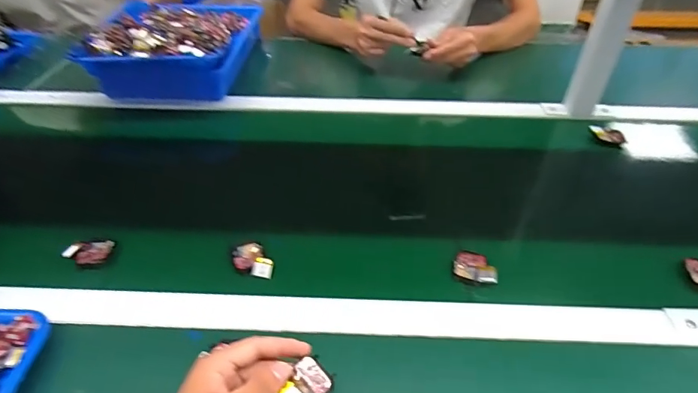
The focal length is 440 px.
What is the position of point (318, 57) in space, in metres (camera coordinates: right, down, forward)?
(-0.065, -0.298, 0.944)

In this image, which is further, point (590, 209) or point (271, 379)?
point (590, 209)

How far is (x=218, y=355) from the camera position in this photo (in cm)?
34.4

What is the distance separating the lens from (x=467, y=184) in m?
1.103

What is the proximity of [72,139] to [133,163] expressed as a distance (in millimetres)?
110

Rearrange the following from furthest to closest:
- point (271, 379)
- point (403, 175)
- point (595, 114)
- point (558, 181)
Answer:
point (403, 175), point (558, 181), point (595, 114), point (271, 379)

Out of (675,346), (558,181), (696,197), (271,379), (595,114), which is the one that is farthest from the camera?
(558,181)

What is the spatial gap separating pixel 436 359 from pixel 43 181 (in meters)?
0.749

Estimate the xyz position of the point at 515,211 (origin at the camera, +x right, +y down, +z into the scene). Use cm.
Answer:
(39.8, 3.7, 105.1)

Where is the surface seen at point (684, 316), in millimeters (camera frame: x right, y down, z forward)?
(348, 125, 456)

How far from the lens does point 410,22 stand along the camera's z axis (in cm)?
106.0

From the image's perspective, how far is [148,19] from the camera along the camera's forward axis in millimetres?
864

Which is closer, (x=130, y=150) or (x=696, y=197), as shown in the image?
(x=696, y=197)

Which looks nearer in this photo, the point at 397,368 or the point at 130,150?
the point at 397,368

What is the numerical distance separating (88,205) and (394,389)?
68.1 centimetres

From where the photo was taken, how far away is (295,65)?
919mm

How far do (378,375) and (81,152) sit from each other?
69.3 centimetres

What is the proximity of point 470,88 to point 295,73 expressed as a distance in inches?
16.80

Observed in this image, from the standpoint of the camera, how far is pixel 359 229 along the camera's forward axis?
1.105m

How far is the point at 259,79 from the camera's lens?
857 millimetres

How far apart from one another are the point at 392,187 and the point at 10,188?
784mm

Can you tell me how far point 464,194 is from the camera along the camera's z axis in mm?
1114

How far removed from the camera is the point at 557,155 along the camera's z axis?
0.839 metres
